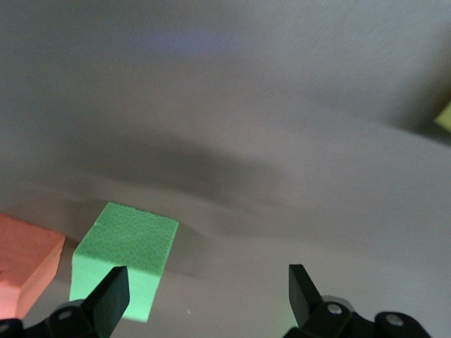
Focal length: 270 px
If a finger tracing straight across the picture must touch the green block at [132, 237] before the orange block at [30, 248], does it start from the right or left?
right
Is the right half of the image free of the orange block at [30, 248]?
yes
